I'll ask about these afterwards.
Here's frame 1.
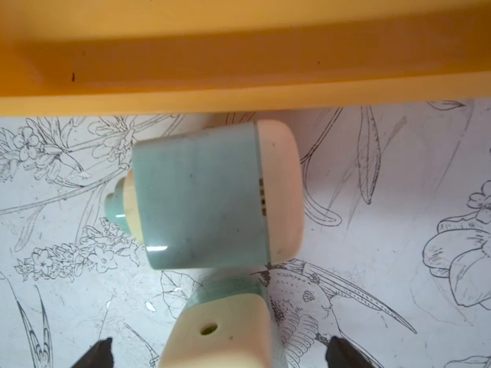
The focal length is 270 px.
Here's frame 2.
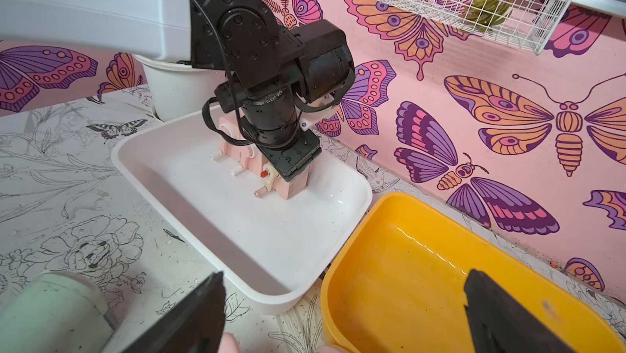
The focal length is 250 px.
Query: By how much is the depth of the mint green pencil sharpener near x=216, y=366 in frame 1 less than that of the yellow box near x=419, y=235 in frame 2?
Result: 12.9 inches
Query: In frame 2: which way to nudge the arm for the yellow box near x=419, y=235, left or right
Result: right
